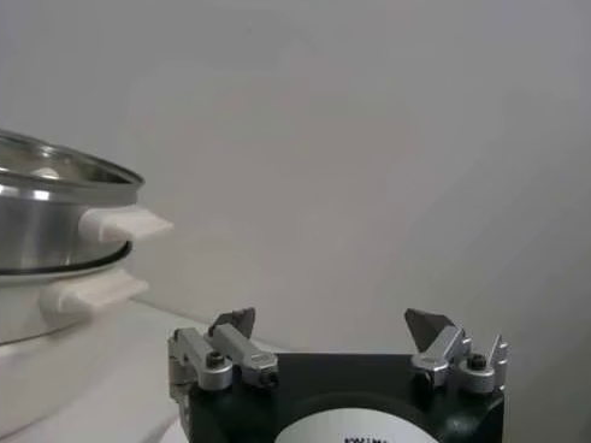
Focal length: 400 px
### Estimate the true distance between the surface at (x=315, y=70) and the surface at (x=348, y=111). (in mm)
Best guess: 78 mm.

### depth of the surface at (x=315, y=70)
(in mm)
589 mm, roughly.

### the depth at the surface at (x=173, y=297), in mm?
647 mm.

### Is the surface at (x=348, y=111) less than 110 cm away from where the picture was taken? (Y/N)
Y

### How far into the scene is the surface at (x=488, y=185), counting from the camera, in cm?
Close to 56.4 cm.

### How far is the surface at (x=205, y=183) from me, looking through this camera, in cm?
Roughly 62.8 cm.

